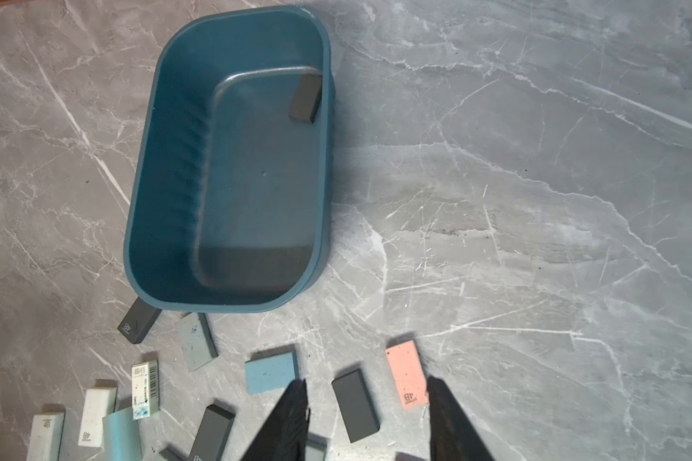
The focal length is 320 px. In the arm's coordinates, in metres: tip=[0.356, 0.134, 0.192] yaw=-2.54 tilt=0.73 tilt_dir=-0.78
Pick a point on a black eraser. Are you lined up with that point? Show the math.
Black eraser: at (355, 410)
Where the gripper would land, going straight down: (405, 337)
Offset right in the image: about -0.041 m
Offset up in the image: about -0.052 m
Image right, in the arm's axes = (cos(yaw), sin(yaw)) = (cos(-2.54), sin(-2.54)) = (-0.824, -0.566)
Image up, in the arm's axes = (-sin(yaw), cos(yaw)) = (0.566, -0.824)
Move = offset right * image right + offset up * image up = -0.041 * (-0.824, -0.566) + (-0.052) * (0.566, -0.824) = (0.004, 0.066) m
New position = tip + move = (0.356, 0.134) + (0.004, 0.066) = (0.360, 0.200) m
Length of the move = sqrt(0.004^2 + 0.066^2) = 0.066 m
Lined up (within 0.02 m)? 0.066 >= 0.02, so no
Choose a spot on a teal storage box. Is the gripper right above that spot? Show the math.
Teal storage box: at (154, 216)
Where the gripper would land, going straight down: (405, 337)
Offset right in the image: about -0.215 m
Offset up in the image: about 0.094 m
Image right, in the arm's axes = (cos(yaw), sin(yaw)) = (cos(-2.54), sin(-2.54)) = (-0.824, -0.566)
Image up, in the arm's axes = (-sin(yaw), cos(yaw)) = (0.566, -0.824)
Move = offset right * image right + offset up * image up = -0.215 * (-0.824, -0.566) + 0.094 * (0.566, -0.824) = (0.230, 0.044) m
New position = tip + move = (0.356, 0.134) + (0.230, 0.044) = (0.586, 0.178) m
Length of the move = sqrt(0.230^2 + 0.044^2) = 0.234 m
Lined up (within 0.02 m)? 0.234 >= 0.02, so no
